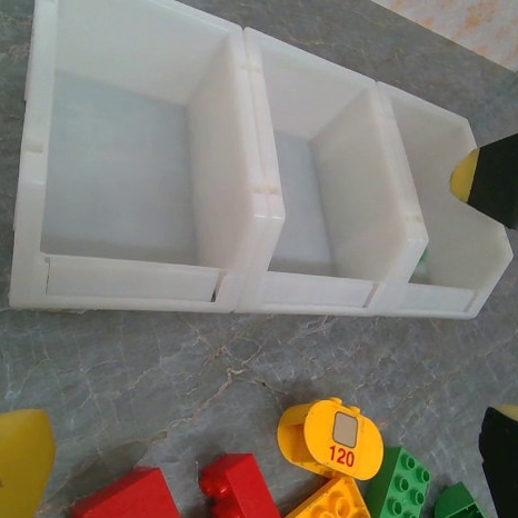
Input: To crop away whatever lies beyond the red lego near x=232, y=480, on the side opposite the green lego near x=395, y=495, which edge of the image would you trim, right or left?
Output: left
Input: Cutting a strip off one side of this photo to lose the green lego near x=395, y=495 but keep the red lego near x=232, y=480, which side should I cut, left or right?
Output: right
